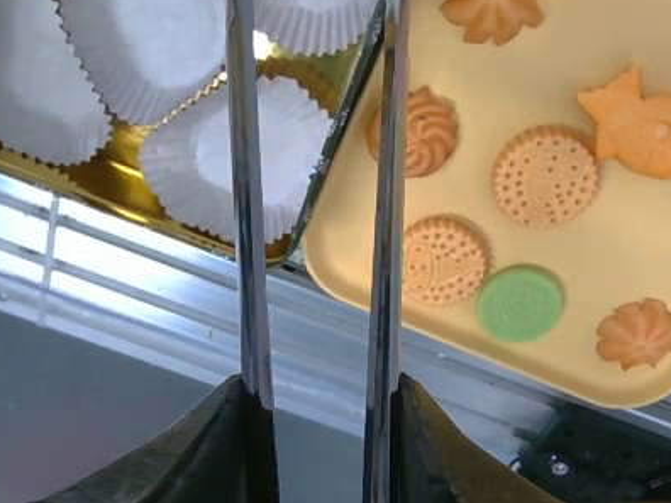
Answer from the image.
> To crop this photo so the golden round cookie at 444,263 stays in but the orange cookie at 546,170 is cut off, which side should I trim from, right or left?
right
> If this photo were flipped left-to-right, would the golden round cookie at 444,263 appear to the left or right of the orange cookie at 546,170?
right
